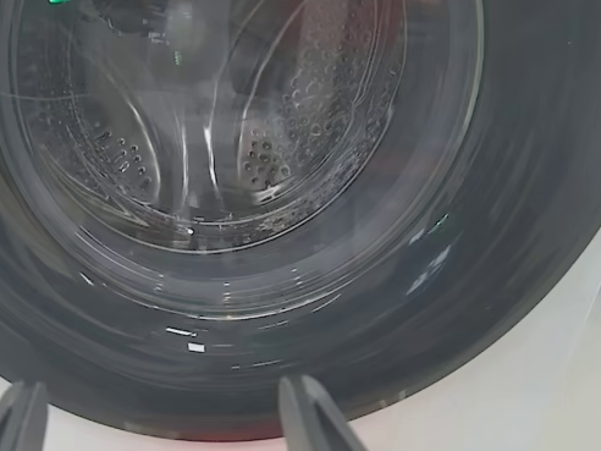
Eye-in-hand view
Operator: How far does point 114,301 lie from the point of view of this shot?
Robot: 38.1 centimeters.
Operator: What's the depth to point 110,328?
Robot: 37.9 centimeters.
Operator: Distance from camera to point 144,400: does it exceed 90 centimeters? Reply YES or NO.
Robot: NO.
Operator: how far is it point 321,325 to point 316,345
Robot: 1.4 centimeters.
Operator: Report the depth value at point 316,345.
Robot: 40.8 centimeters.
